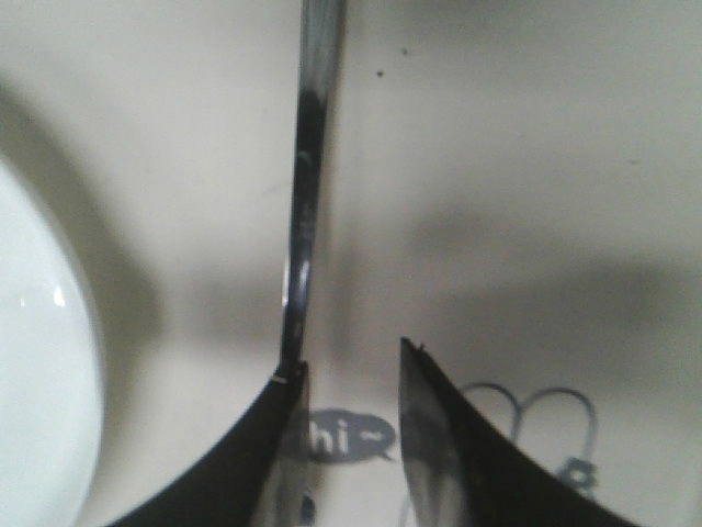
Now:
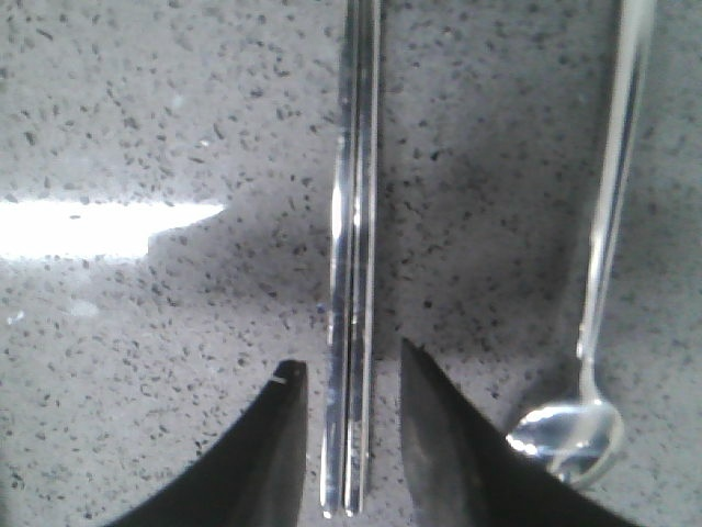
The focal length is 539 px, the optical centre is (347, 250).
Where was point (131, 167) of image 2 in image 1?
out of view
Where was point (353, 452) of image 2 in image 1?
out of view
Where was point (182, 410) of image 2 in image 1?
out of view
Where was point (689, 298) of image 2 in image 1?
out of view
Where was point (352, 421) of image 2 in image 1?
out of view
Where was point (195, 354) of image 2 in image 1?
out of view
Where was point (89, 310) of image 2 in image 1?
out of view
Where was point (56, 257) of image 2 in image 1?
out of view
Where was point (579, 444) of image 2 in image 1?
out of view
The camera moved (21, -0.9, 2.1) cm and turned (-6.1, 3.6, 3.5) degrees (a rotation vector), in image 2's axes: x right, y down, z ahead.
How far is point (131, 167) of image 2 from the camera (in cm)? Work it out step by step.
In image 1: out of view, so can't triangulate
Depth by eye ≈ 13.6 cm
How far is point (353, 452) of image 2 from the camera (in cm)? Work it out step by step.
In image 1: out of view, so can't triangulate
Depth by eye ≈ 16.4 cm
